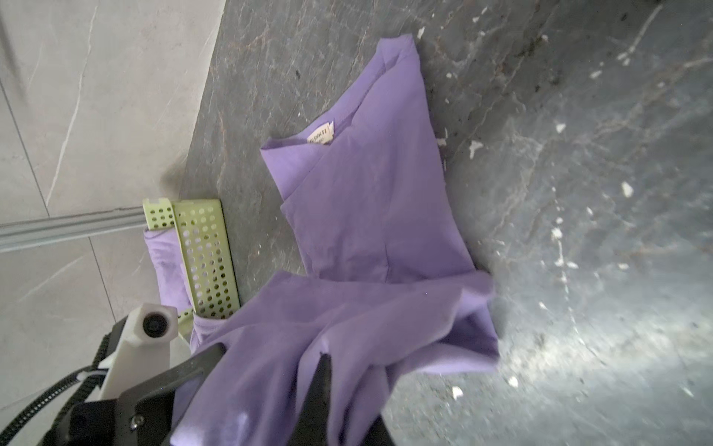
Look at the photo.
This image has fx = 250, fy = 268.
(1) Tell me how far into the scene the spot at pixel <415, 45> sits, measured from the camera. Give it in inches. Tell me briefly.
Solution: Its depth is about 7 inches.
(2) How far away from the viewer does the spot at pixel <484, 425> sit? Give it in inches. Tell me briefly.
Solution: 8 inches, roughly.
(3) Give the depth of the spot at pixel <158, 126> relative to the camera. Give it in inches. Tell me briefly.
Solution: 19 inches, roughly.
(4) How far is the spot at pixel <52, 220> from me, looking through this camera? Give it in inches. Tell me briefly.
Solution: About 21 inches.
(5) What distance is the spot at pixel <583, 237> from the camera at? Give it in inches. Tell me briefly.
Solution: Roughly 6 inches from the viewpoint.
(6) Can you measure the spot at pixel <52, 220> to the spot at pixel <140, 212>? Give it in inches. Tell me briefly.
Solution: Approximately 6 inches.
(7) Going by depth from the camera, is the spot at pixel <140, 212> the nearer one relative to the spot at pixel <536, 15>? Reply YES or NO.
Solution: NO
